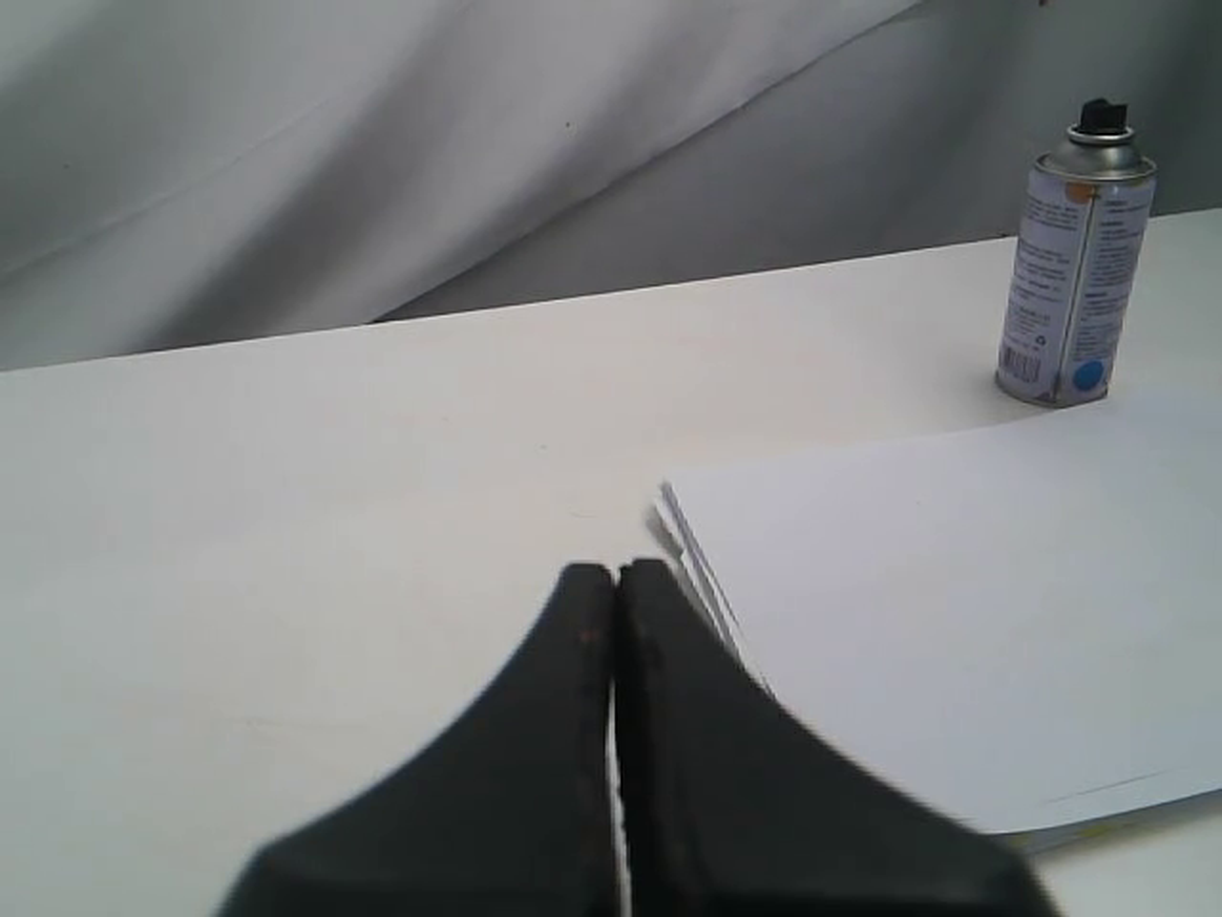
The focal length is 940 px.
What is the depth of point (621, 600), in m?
0.104
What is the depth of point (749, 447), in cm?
52.6
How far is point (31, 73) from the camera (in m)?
0.818
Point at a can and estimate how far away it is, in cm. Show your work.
Location: (1075, 268)
Opposite edges: (1046, 405), (1109, 103)
Apparent size = √((1109 − 1046)² + (405 − 103)²) = 309 px
Real size ≈ 16.2 cm
Distance from the camera = focal length × real size ÷ apparent size = 940 × 16.2 ÷ 309 = 49.3 cm
